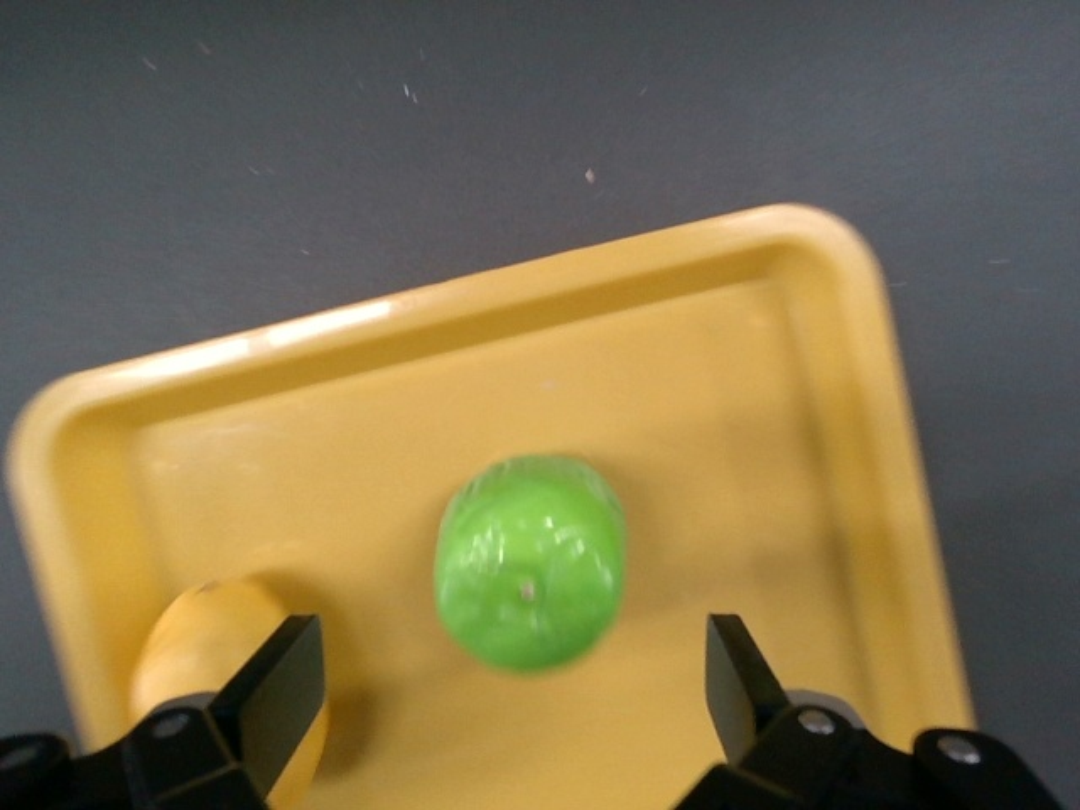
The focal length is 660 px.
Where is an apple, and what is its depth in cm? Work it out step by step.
Location: (532, 562)
Endpoints: (434, 563), (625, 563)
Size in pixels = 625 - 434 = 191 px
Physical size ≈ 5.9 cm
Depth = focal length × physical size / size in pixels = 660 × 5.9 / 191 = 20.4 cm
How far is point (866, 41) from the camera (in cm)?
25.7
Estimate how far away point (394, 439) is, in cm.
26.2
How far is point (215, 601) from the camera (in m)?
0.225
